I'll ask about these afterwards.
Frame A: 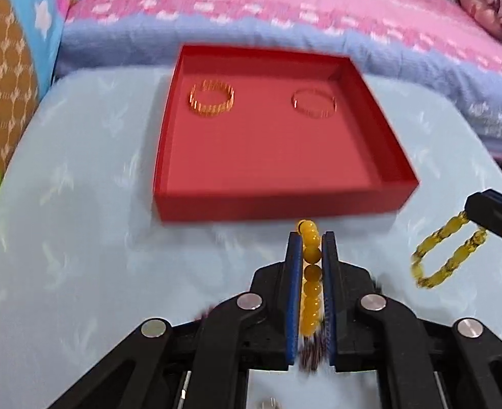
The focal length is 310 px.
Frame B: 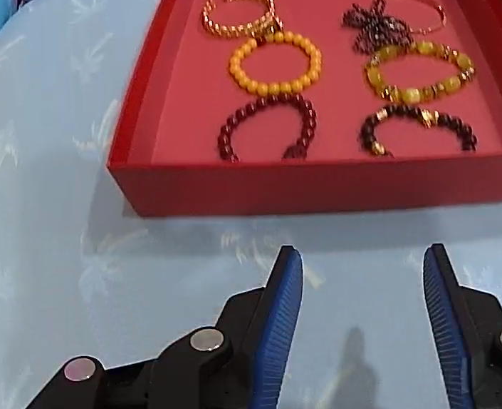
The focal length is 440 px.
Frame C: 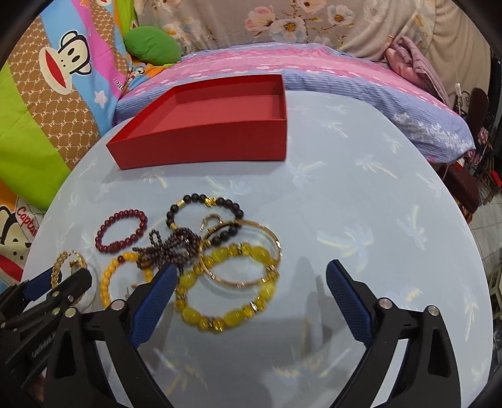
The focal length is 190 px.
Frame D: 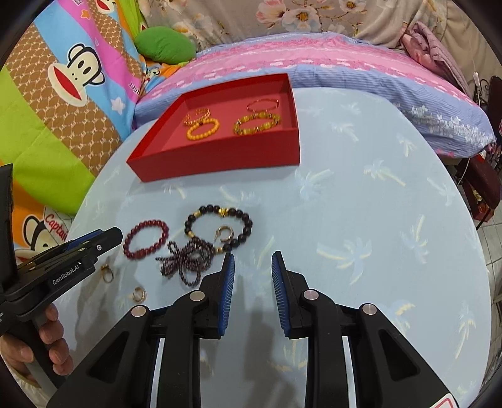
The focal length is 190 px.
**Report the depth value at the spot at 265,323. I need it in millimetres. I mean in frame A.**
76 millimetres.

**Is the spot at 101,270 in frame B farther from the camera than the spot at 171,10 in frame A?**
No.

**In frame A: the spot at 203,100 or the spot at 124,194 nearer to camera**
The spot at 124,194.

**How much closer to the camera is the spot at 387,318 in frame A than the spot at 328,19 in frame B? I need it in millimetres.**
246 millimetres.

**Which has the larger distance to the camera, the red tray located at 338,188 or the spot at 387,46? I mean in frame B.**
The spot at 387,46.

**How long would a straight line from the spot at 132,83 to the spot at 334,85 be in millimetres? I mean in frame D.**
627 millimetres.

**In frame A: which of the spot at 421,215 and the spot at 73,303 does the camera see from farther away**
The spot at 421,215.

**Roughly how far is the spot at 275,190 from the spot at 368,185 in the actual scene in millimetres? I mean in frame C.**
101 millimetres.

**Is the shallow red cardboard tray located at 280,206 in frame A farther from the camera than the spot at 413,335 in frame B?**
Yes.

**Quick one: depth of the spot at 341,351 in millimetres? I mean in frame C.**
93 millimetres.

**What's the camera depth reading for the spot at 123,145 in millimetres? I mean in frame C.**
197 millimetres.

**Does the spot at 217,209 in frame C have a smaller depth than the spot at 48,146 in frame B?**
Yes.

